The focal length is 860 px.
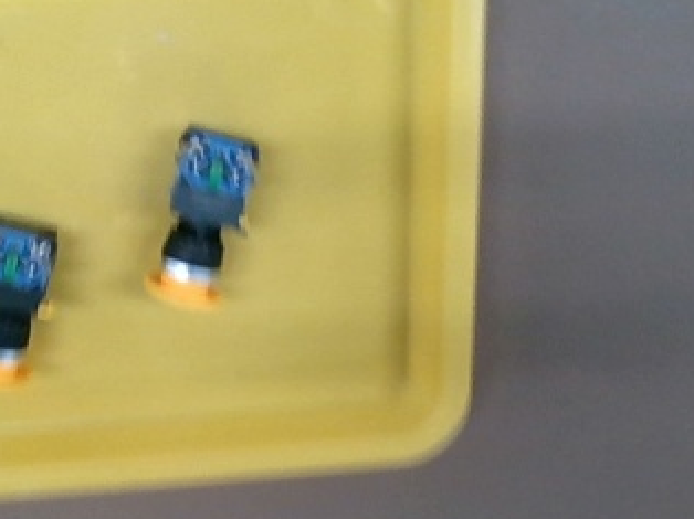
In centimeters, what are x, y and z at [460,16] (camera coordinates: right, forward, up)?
(4.8, 39.6, 10.5)

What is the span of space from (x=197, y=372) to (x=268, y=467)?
0.062 meters

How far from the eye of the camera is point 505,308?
46.1cm

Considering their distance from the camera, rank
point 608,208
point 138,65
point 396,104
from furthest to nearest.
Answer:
point 608,208 > point 396,104 > point 138,65

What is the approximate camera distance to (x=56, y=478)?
42.0cm

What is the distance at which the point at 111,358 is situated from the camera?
430mm

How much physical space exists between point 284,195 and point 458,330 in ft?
0.360

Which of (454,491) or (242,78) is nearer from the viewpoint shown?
(242,78)

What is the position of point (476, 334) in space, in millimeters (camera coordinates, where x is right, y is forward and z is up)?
(66, 462, -40)

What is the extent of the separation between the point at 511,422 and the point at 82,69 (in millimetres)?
290

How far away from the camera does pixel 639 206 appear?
45.9cm

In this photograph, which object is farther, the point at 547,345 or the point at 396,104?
the point at 547,345

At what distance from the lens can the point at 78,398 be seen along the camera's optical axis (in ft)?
1.417

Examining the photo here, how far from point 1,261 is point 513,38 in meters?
0.261

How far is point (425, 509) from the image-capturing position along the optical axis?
484mm

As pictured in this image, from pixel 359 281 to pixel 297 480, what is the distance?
11.6 centimetres

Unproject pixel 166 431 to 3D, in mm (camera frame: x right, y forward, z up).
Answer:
(-95, 441, -92)

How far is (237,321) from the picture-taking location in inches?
17.25

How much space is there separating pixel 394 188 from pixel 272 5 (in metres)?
0.105

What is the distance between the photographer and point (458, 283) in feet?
1.418

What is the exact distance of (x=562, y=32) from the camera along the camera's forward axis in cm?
42.9

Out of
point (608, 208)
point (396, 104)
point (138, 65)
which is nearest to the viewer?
point (138, 65)

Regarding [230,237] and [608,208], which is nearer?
[230,237]
